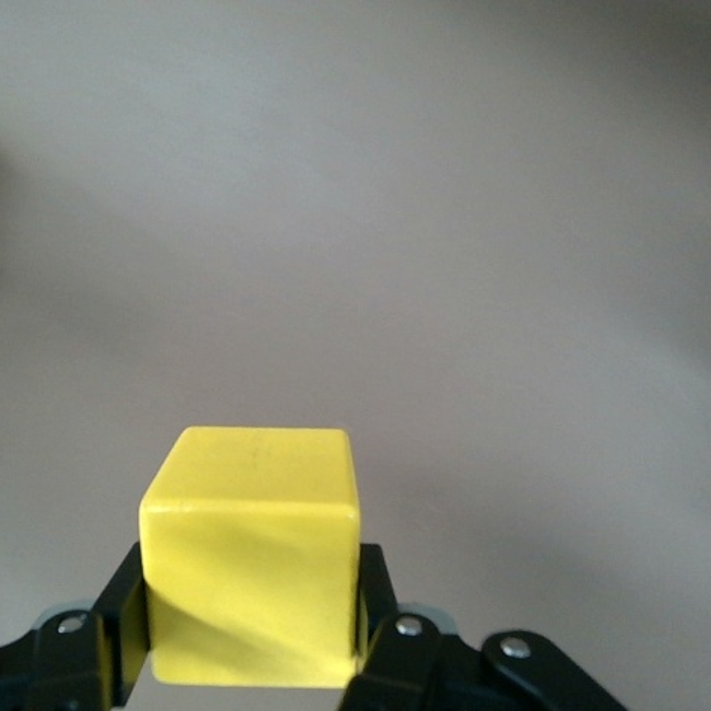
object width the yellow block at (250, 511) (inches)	1.9
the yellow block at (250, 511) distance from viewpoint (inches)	5.2
